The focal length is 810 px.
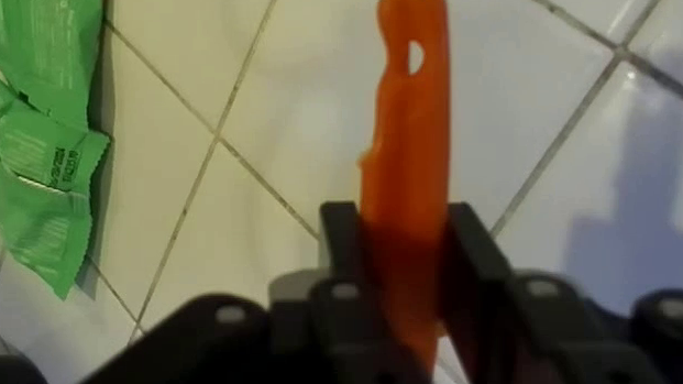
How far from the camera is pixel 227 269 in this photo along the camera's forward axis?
1.083ft

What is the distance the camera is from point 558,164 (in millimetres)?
232

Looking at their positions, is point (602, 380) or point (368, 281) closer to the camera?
point (602, 380)

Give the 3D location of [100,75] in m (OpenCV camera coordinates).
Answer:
(-0.111, -0.054, 0.362)

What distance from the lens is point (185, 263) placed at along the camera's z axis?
1.136ft

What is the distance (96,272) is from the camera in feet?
1.291

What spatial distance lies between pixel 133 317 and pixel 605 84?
0.813 ft

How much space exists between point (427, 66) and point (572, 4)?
0.083 m

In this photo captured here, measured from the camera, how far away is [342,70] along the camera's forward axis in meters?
0.273

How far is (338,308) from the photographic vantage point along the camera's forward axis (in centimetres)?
12.5

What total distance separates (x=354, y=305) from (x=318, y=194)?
16.6cm

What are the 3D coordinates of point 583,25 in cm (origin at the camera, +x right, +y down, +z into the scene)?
(6.3, -4.4, 22.0)

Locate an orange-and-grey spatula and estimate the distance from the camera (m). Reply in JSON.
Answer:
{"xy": [412, 158], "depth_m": 0.157}

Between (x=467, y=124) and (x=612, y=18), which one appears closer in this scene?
(x=612, y=18)

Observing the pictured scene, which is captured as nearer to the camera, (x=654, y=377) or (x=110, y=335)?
(x=654, y=377)

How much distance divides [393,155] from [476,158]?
0.095 meters

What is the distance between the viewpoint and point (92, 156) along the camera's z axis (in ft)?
1.184

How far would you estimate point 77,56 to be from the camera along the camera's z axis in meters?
0.341
